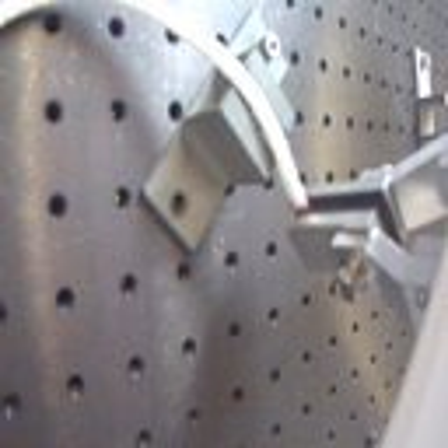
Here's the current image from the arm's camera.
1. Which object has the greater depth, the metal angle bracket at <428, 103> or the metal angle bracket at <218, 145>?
The metal angle bracket at <428, 103>.
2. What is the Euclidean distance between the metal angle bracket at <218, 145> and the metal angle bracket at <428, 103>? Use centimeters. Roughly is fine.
23 centimeters.
